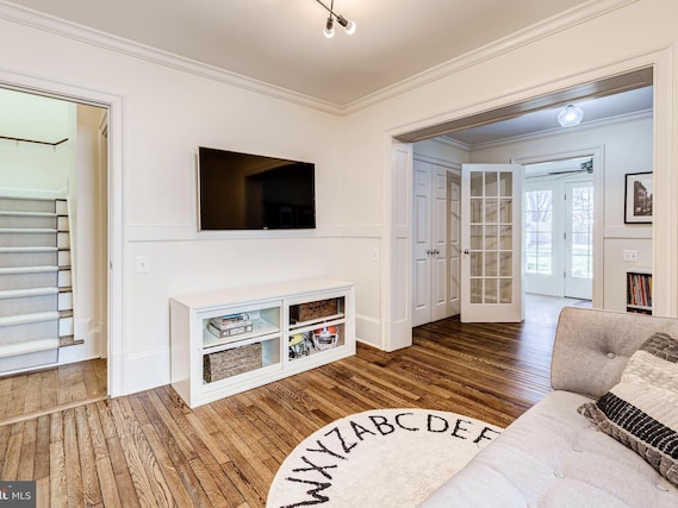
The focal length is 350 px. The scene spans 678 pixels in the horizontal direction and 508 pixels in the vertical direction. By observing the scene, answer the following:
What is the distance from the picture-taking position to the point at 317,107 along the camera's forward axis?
11.6 ft

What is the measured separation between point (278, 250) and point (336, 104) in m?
1.64

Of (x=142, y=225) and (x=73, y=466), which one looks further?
(x=142, y=225)

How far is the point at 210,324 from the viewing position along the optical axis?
2.68 m

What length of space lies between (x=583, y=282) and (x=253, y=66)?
622 cm

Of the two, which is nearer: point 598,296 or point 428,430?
point 428,430

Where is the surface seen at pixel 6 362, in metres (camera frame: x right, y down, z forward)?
(-2.64, 0.86, 2.76)

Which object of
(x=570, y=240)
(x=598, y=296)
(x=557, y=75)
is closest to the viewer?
(x=557, y=75)

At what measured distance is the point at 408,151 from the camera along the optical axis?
3468mm

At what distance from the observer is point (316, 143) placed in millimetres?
3572

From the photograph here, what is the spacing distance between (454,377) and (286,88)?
114 inches

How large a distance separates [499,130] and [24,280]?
527cm

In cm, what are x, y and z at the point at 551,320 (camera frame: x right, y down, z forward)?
(277, 87, 464)

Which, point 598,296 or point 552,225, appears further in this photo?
point 552,225

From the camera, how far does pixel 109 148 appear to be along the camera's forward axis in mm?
2452

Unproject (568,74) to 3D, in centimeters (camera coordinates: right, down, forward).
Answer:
(141, -110, 217)

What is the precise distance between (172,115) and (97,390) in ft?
6.91

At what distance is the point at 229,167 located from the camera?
2.82m

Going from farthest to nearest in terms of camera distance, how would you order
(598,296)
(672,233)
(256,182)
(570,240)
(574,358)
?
(570,240) → (598,296) → (256,182) → (672,233) → (574,358)

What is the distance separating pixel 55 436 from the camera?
1.98 metres

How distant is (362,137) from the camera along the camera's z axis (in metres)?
3.59

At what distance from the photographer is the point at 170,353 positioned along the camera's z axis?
2.66 metres

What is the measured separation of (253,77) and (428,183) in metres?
2.43
